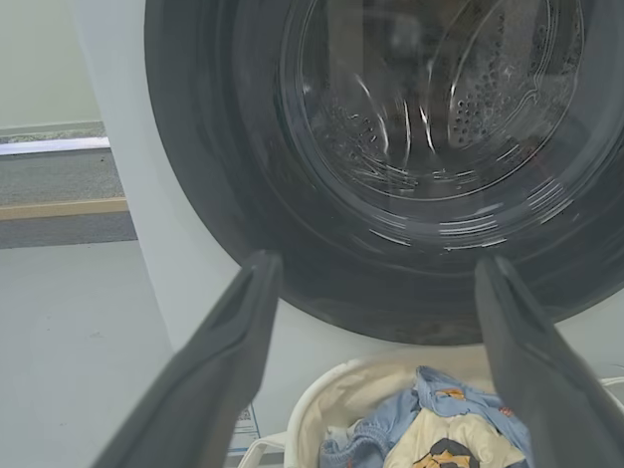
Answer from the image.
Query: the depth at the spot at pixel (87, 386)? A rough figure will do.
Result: Roughly 85 cm.
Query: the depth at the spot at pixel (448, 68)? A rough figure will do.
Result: Roughly 44 cm.
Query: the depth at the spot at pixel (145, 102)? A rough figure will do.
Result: Roughly 42 cm.
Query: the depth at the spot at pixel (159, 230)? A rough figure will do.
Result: Roughly 48 cm.
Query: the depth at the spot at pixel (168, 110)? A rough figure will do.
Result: Roughly 39 cm.
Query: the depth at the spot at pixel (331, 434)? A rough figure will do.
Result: Roughly 52 cm.
